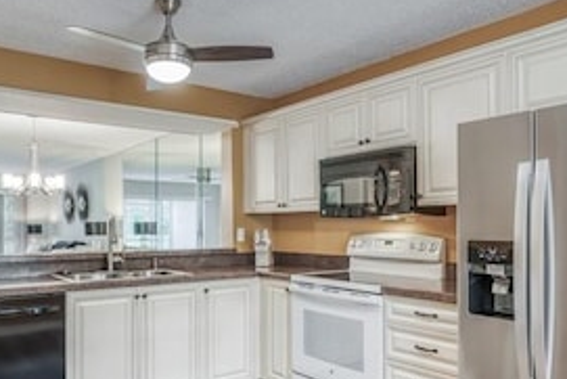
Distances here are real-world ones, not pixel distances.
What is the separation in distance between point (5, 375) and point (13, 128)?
198cm

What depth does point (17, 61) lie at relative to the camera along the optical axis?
12.2ft

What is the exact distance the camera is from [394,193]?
3324mm

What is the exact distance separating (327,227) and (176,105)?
5.00 ft

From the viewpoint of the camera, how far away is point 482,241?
2330 millimetres

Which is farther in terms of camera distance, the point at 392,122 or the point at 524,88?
the point at 392,122

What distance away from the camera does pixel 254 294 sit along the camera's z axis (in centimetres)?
402

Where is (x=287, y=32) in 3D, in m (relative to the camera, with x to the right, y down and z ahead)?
(0.03, -0.91, 3.44)

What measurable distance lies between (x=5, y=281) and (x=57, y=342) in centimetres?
58

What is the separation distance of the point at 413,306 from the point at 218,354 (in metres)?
1.58

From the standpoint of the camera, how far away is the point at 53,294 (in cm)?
311

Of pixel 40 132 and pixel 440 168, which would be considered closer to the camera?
pixel 440 168

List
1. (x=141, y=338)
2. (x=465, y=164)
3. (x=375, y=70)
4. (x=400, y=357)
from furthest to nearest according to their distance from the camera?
(x=375, y=70) → (x=141, y=338) → (x=400, y=357) → (x=465, y=164)

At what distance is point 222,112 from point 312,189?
3.85 feet

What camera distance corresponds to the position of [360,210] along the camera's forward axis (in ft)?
11.6

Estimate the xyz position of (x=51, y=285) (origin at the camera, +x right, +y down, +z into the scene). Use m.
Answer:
(-1.37, 0.58, 3.16)

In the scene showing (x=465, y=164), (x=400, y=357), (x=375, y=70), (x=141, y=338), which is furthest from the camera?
(x=375, y=70)

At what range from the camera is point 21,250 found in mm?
4067

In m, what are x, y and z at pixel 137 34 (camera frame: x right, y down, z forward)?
(-0.87, -0.89, 3.40)

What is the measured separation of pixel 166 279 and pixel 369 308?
1.36 meters

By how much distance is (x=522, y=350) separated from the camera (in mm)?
2070

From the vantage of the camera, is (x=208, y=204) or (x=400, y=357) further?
(x=208, y=204)

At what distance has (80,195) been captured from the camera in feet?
14.7
